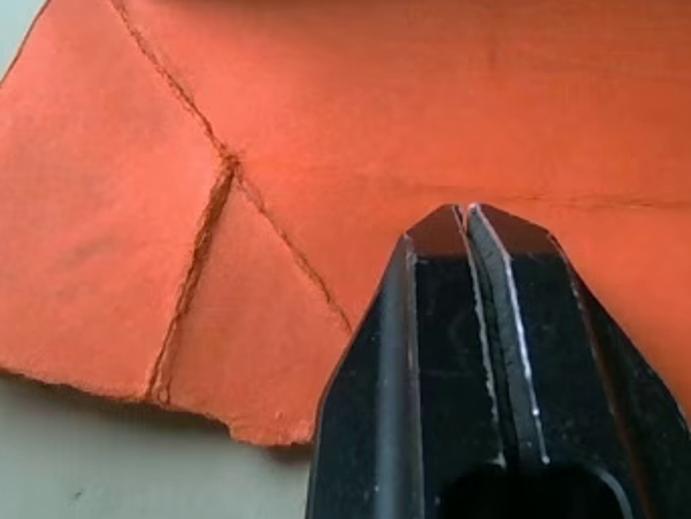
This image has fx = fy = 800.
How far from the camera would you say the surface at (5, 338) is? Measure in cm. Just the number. 10.0
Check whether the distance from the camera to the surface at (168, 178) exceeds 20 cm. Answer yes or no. no
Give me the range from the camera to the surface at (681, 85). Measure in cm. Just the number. 10.7
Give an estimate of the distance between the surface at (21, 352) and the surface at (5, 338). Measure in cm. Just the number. 0.3
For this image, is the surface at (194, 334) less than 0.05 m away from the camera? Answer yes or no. no
